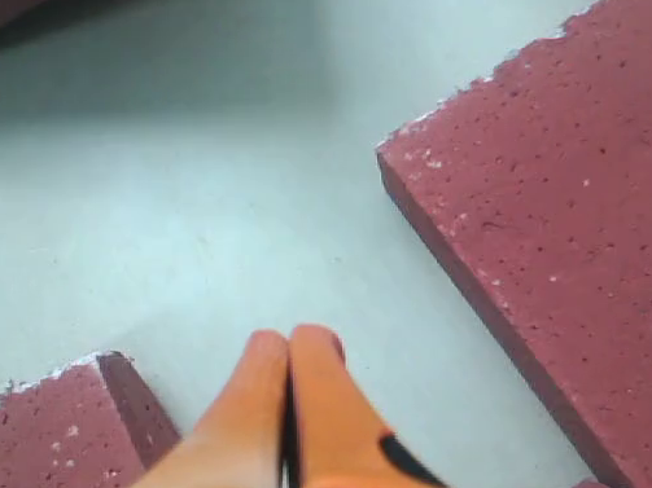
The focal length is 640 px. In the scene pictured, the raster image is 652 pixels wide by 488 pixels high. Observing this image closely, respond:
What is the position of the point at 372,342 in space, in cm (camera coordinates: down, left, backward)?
(3.8, -1.8, -25.2)

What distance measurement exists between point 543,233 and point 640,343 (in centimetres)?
4.1

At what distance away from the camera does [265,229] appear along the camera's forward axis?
27.0cm

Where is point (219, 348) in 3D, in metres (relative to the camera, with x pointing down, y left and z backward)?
(0.043, 0.043, -0.261)

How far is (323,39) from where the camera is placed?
287 mm

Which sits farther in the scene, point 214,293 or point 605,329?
point 214,293

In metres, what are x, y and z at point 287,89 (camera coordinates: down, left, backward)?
(-0.070, 0.017, -0.284)

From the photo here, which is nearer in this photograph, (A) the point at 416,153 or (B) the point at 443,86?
(A) the point at 416,153

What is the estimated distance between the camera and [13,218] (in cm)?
29.1

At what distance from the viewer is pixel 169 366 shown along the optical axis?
0.262 metres

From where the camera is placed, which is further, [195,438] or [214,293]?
[214,293]

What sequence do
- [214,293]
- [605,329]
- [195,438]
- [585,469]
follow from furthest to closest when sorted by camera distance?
[214,293], [585,469], [605,329], [195,438]

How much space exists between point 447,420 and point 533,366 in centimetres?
4.4

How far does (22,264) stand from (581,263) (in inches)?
9.05

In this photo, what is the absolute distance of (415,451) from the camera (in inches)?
9.45

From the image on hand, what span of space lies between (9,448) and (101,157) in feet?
0.438

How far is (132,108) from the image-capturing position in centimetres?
29.5

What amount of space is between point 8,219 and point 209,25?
0.131m

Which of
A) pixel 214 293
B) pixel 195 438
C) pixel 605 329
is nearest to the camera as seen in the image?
pixel 195 438

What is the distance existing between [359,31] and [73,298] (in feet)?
0.569

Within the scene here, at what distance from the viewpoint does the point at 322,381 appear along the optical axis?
0.095 meters

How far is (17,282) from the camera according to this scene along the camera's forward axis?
11.12 inches

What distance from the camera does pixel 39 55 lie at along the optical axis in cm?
31.2
